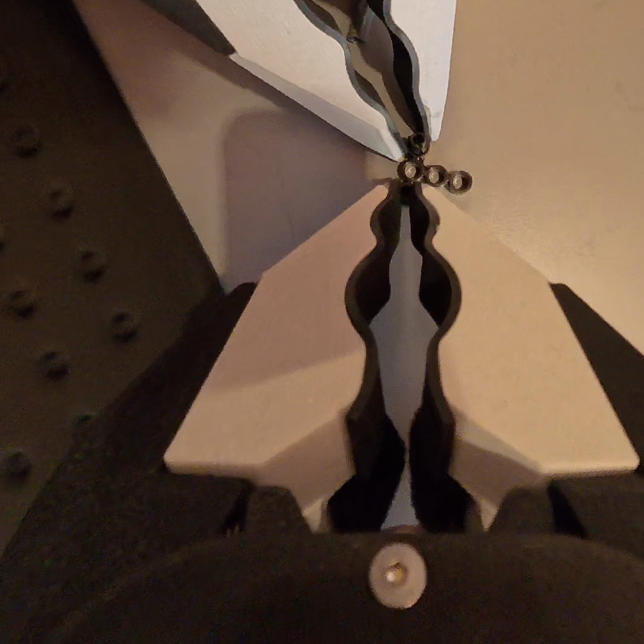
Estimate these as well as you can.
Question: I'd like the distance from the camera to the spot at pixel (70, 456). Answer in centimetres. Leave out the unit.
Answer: 7.5

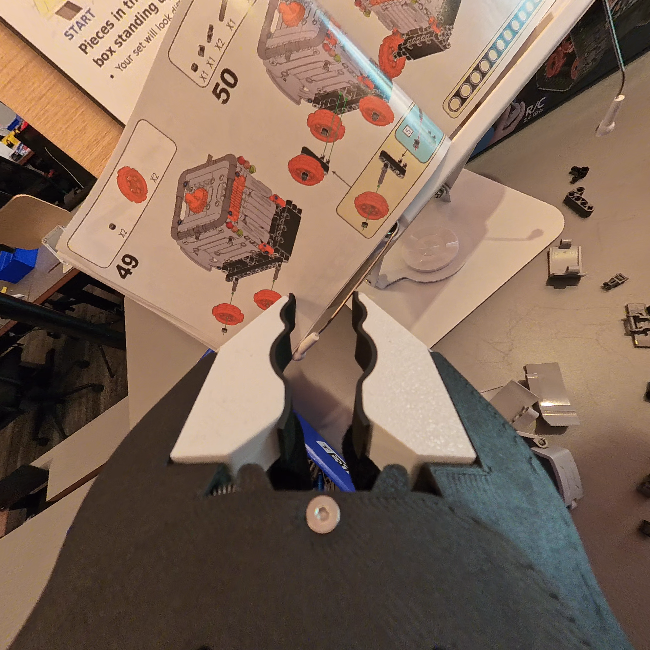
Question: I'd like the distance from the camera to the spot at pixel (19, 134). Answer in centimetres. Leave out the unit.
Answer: 201.6

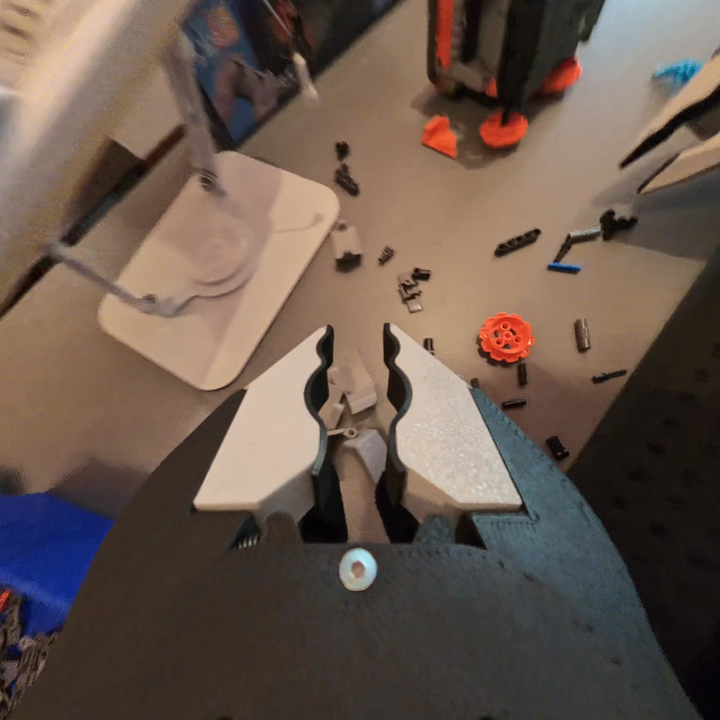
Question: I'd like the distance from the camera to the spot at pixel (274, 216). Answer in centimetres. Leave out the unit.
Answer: 29.8

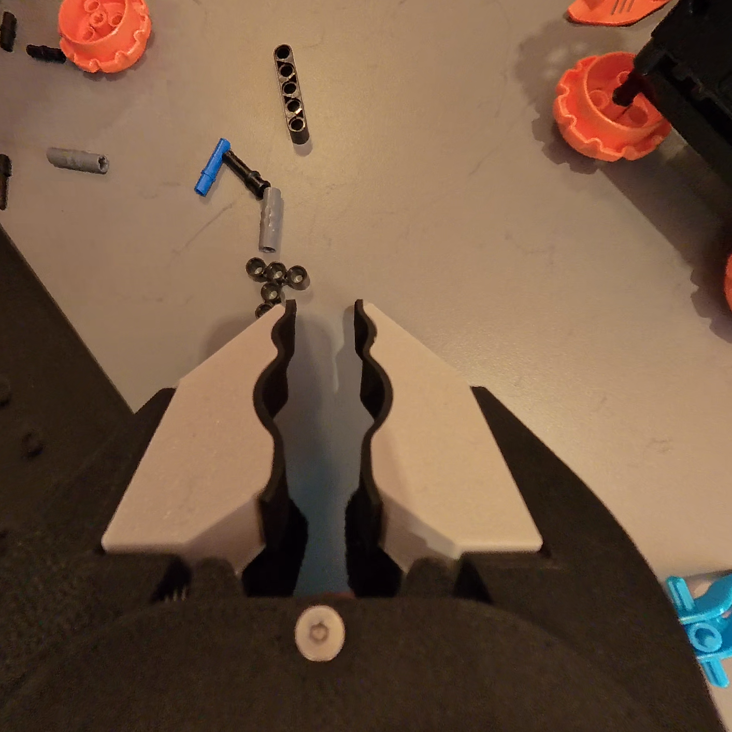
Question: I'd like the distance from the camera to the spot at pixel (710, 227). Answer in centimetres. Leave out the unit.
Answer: 15.6

